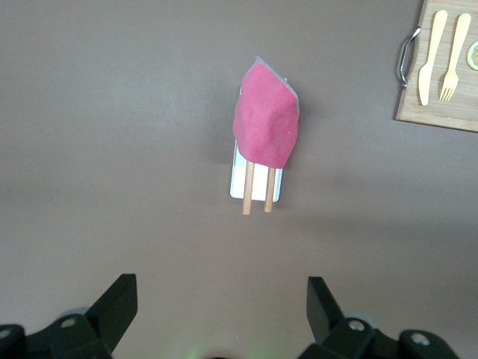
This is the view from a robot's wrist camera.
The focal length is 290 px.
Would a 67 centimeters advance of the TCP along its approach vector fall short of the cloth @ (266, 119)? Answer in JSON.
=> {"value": false}
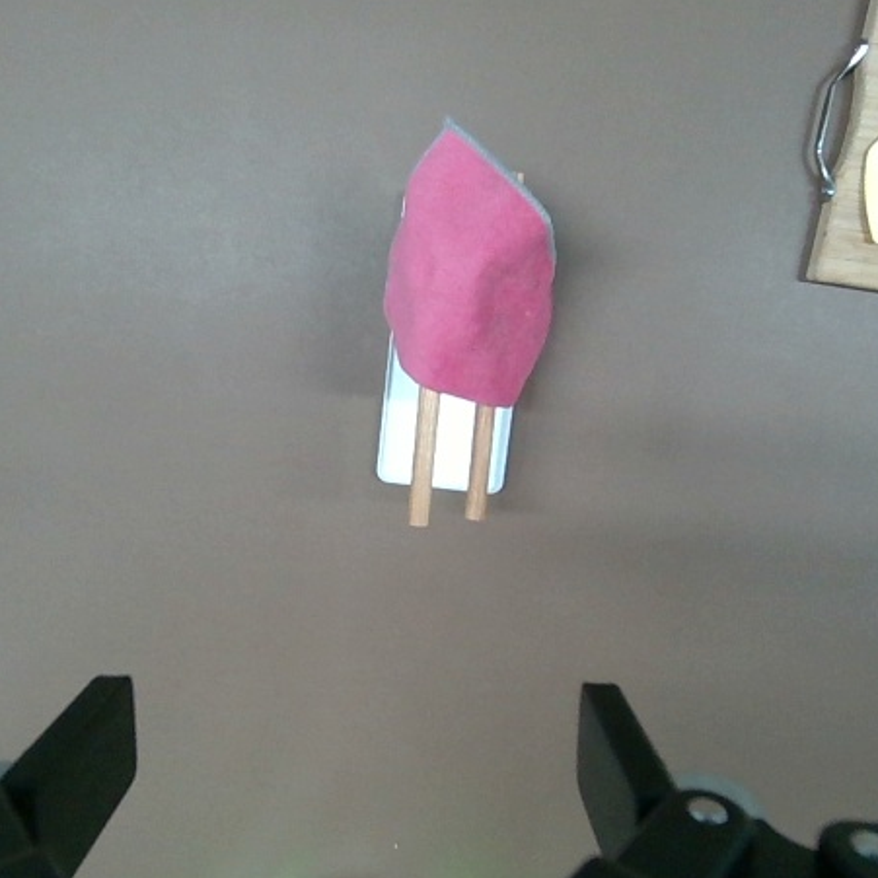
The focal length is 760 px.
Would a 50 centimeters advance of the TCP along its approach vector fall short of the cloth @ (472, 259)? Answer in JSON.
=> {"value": false}
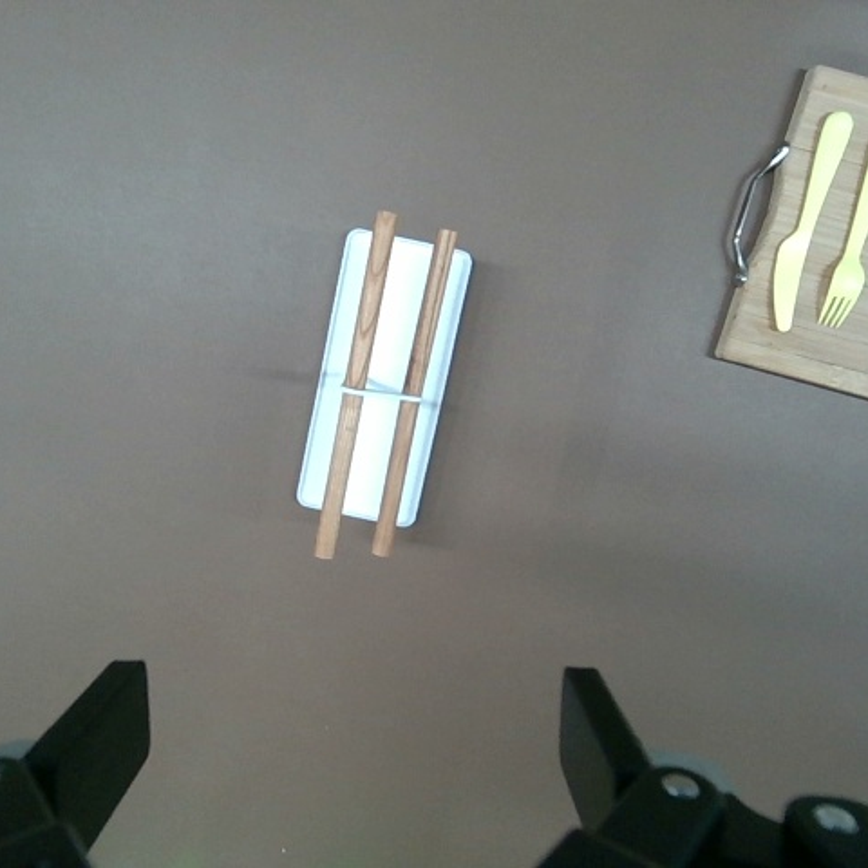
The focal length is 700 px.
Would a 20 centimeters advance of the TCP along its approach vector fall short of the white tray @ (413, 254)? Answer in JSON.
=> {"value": true}
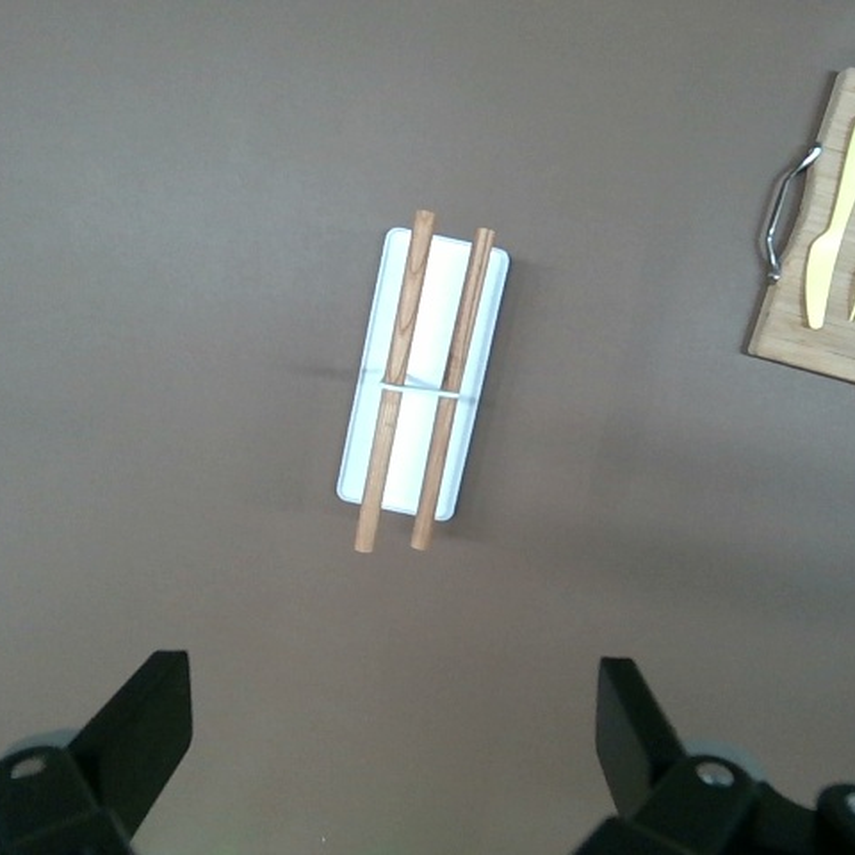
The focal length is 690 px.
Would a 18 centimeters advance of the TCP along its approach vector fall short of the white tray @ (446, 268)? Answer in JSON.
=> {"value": true}
